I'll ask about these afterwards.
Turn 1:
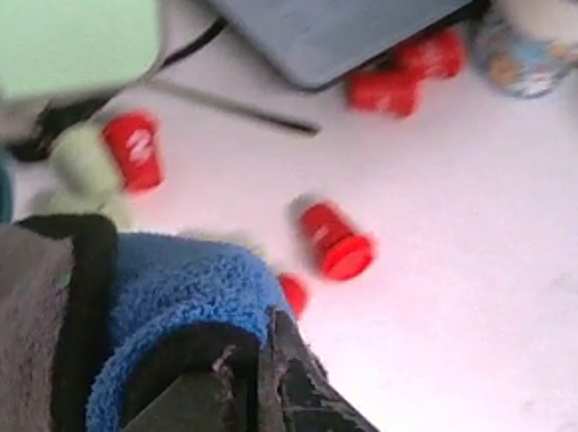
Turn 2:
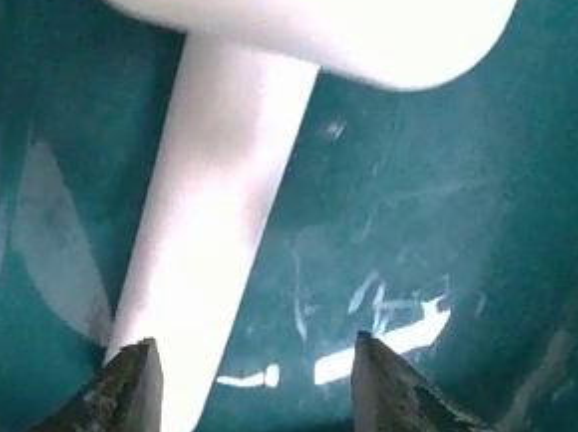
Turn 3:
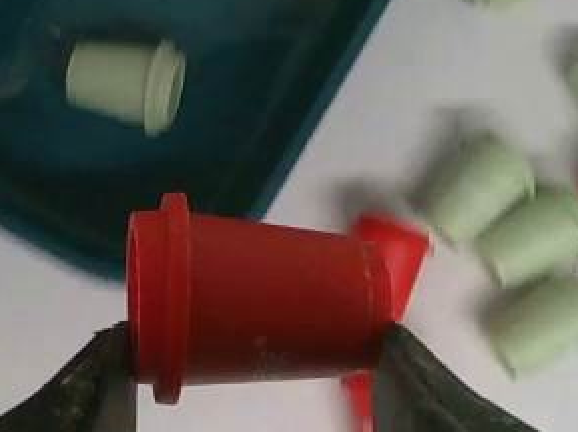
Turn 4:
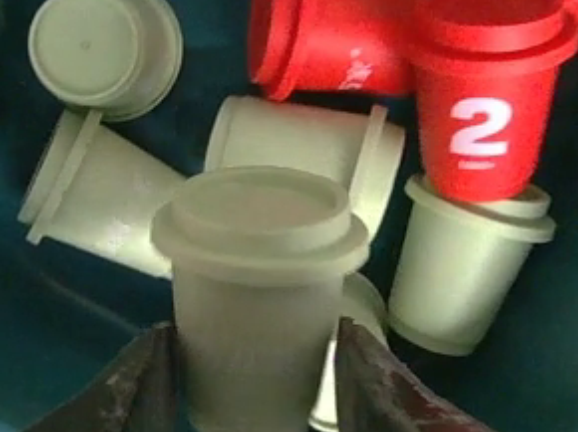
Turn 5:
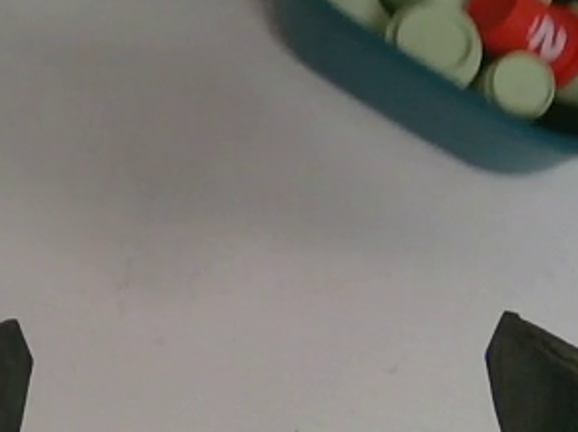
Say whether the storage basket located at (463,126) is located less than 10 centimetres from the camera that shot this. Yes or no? no
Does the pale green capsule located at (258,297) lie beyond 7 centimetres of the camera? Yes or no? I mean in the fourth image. yes
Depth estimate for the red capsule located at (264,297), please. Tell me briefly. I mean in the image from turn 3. Close to 12.9 centimetres.
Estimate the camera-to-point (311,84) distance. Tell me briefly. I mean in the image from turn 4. 18.5 centimetres.
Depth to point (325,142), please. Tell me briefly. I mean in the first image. Looks like 52.7 centimetres.
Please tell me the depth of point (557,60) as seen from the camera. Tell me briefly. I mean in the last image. 30.0 centimetres.
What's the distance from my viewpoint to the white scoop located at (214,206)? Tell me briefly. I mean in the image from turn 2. It's about 14.0 centimetres away.
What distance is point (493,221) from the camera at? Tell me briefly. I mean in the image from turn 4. About 18.3 centimetres.
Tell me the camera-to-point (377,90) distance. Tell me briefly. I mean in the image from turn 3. It's 35.0 centimetres away.
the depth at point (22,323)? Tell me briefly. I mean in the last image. Roughly 27.9 centimetres from the viewpoint.
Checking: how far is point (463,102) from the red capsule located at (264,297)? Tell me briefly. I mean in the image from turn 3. I'd say 24.9 centimetres.
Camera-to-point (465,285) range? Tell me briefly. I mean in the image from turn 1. Around 48.9 centimetres.
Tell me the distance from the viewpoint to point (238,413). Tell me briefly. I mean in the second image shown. Its depth is about 18.5 centimetres.
